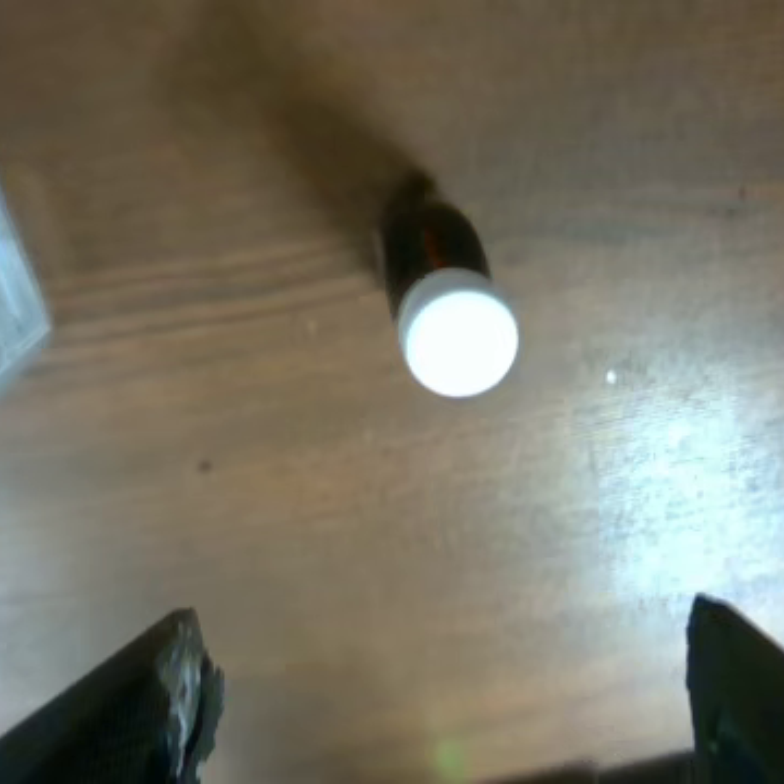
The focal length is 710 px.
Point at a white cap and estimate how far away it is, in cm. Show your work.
Position in the image: (456, 319)
Opposite edges: (427, 274), (485, 389)
Span in the image = √((485 − 427)² + (389 − 274)²) = 129 px
Physical span ≈ 3.4 cm
Depth = focal length × physical span ÷ span in the image = 710 × 3.4 ÷ 129 = 18.7 cm
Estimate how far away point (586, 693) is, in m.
0.384
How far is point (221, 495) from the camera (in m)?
0.319
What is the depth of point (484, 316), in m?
0.181
